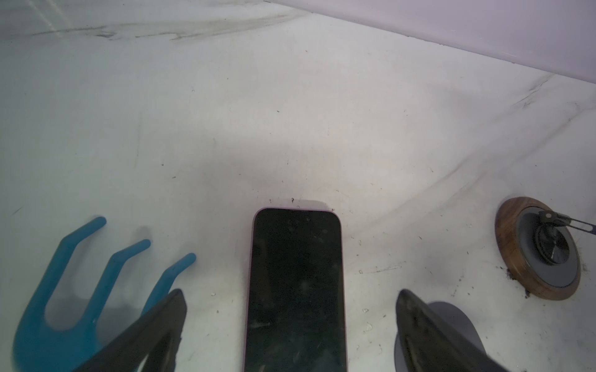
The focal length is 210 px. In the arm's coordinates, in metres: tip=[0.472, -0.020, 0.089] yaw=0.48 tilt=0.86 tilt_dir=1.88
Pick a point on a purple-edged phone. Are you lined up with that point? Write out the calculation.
Purple-edged phone: pixel (295, 251)
Going straight down, the gripper lands at: (278, 290)
Error right in the image: about 0.012 m
Error up in the image: about 0.025 m
Image right, in the arm's axes = (cos(yaw), sin(yaw)) = (cos(0.48), sin(0.48)) = (0.887, 0.462)
Image up, in the arm's axes = (-sin(yaw), cos(yaw)) = (-0.462, 0.887)
Move = error right * image right + error up * image up = 0.012 * (0.887, 0.462) + 0.025 * (-0.462, 0.887) = (-0.001, 0.028) m
Target = tip + move = (0.472, -0.020) + (-0.001, 0.028) = (0.471, 0.008) m
Distance to move = sqrt((-0.001)^2 + 0.028^2) = 0.028 m
Lined up (within 0.02 m)? 0.028 >= 0.02, so no
